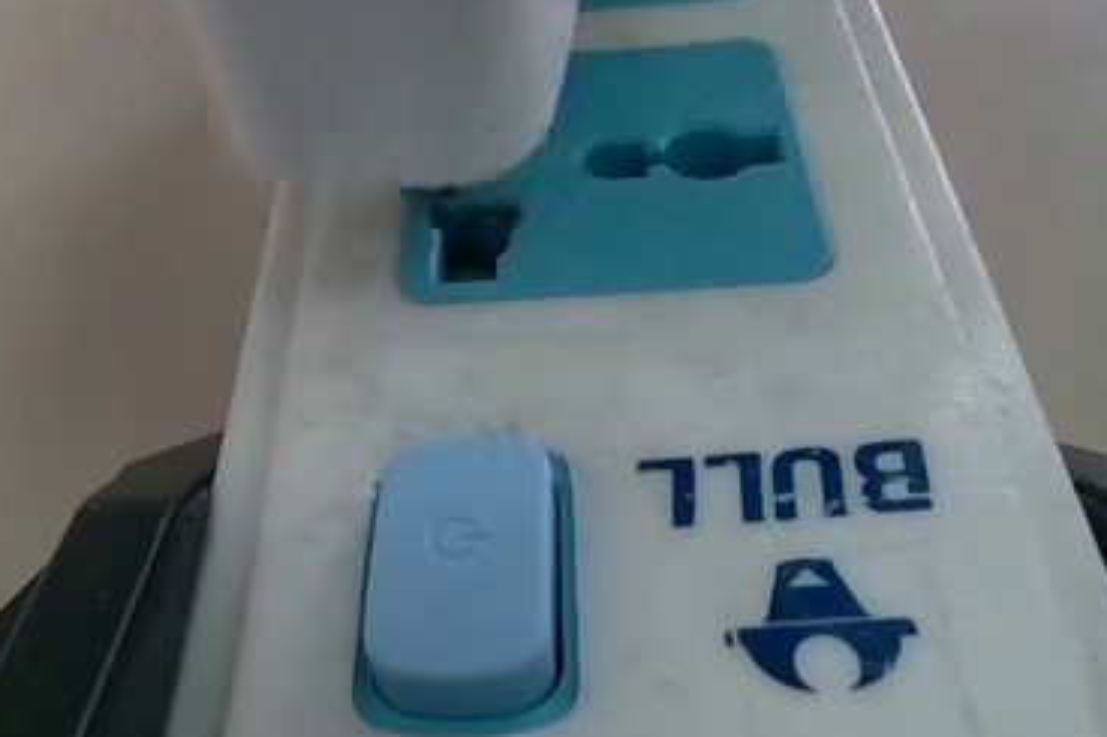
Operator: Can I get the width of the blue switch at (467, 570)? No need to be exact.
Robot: Somewhere near 0.01 meters.
